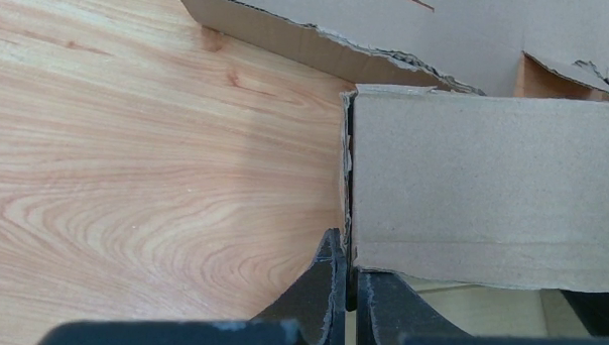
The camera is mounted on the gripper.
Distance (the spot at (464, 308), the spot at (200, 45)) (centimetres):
18.9
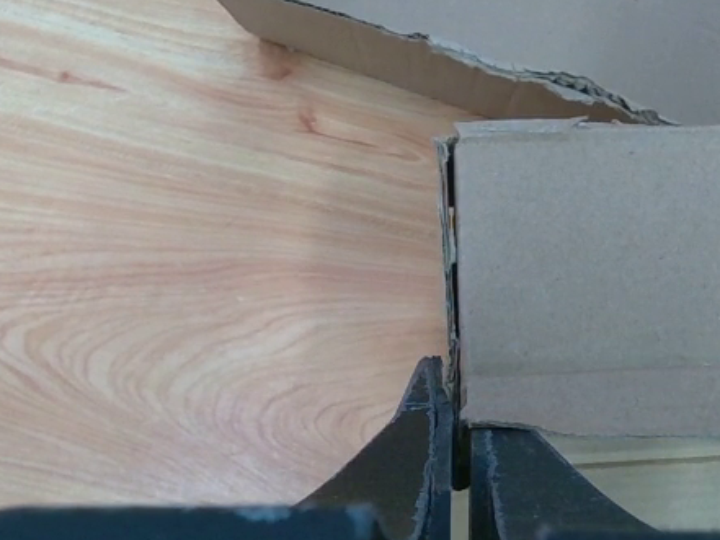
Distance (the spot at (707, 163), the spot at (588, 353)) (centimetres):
4.2
